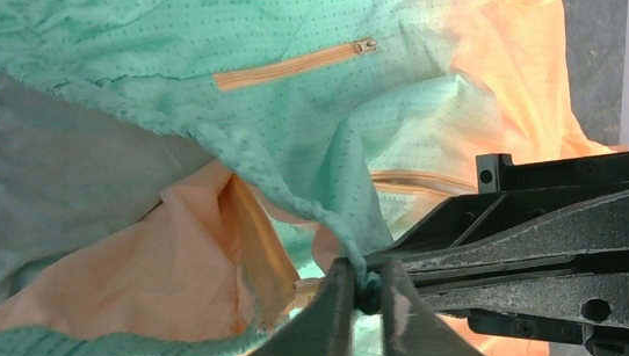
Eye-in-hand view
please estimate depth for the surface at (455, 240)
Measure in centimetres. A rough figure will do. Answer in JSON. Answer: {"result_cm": 19}
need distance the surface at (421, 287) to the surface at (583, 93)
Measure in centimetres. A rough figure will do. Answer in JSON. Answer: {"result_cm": 63}
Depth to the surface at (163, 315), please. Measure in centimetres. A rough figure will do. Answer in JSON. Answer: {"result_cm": 26}
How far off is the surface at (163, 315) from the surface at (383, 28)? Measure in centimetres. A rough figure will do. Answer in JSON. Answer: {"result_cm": 26}
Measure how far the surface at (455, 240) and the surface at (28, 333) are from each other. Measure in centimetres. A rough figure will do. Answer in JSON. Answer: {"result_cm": 19}
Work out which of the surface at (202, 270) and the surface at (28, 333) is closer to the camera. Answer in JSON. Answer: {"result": "surface at (28, 333)"}
